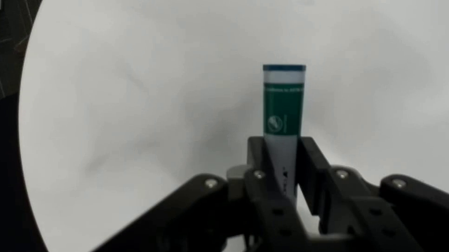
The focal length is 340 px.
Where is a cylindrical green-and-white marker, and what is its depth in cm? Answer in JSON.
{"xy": [284, 75], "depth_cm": 15.5}
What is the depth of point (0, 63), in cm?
110.8
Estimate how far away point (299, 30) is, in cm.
31.3
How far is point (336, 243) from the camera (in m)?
0.094
